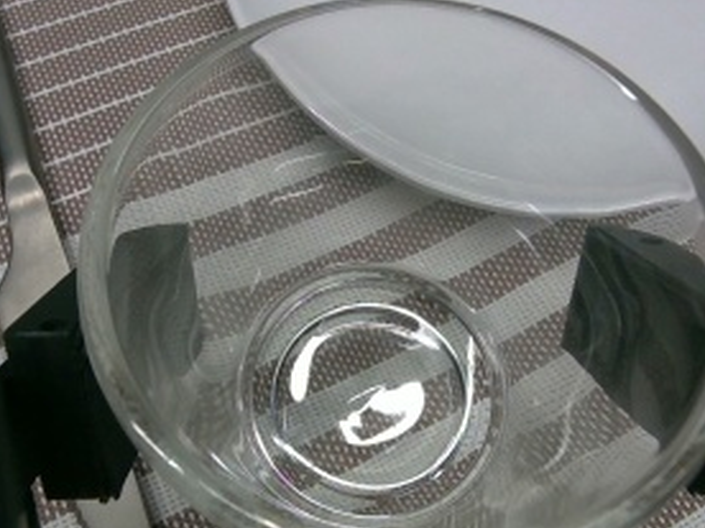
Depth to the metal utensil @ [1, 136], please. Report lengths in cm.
Around 15.3 cm
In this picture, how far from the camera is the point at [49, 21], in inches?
Around 7.0 in
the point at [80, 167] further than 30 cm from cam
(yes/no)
No
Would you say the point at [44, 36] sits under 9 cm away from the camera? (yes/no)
No
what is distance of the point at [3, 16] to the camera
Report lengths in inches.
Around 7.0 in
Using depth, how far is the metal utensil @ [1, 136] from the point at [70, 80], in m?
Around 0.029 m
